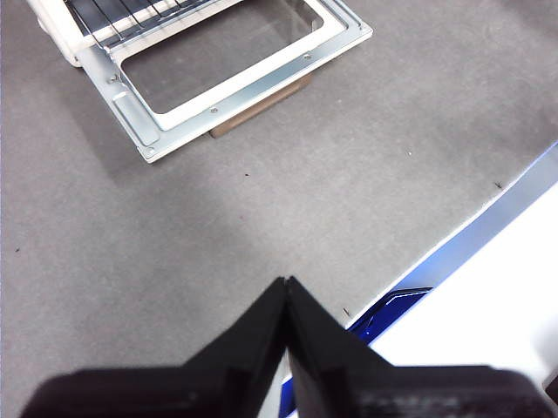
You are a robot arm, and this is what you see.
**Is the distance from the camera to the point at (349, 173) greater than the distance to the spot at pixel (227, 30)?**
Nope.

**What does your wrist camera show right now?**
A black gripper is above a grey surface, with a white-framed object with dark bars at the top and a white and blue object at the lower right.

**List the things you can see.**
Grey surface, white frame with dark bars, white and blue object, black gripper

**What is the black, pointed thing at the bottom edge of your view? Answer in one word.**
Gripper

